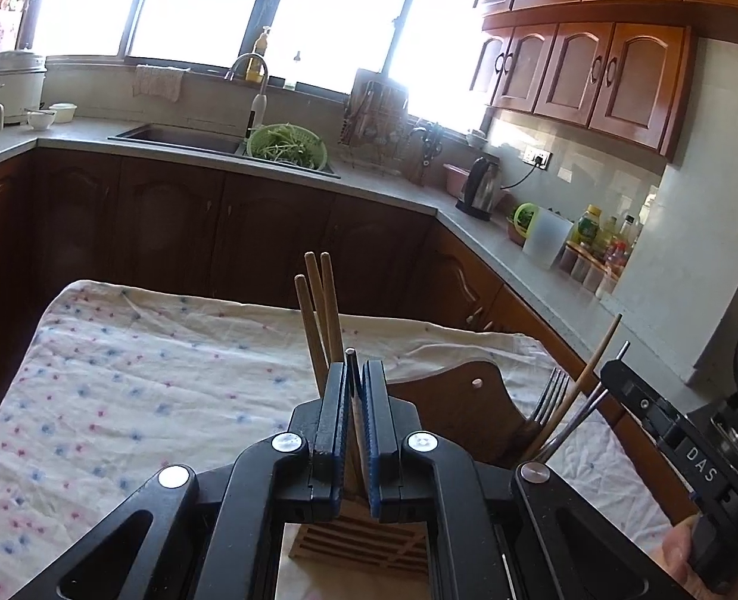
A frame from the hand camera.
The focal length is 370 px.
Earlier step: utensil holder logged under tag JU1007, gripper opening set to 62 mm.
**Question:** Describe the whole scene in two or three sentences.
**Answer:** The view is of a kitchen with wooden cabinets, a long counter and bright windows above the sink. In the foreground, a two-fingered black gripper reaches toward a utensil holder on a table covered with a patterned cloth. A basket of leafy greens sits at the sink, and a kettle and bottles stand along the right-hand counter.

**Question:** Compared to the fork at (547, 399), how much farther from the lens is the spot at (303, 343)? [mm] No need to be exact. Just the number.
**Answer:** 227

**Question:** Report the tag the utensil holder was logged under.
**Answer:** JU1007

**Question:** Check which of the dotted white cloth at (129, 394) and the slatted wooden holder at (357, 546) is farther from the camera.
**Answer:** dotted white cloth

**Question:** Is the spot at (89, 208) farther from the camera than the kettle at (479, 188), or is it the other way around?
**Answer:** kettle at (479, 188)

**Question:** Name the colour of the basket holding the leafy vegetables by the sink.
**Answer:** The basket is green.

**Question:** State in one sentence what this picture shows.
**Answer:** A black gripper is positioned at a holder of chopsticks and other utensils on a cloth-covered table in a kitchen.

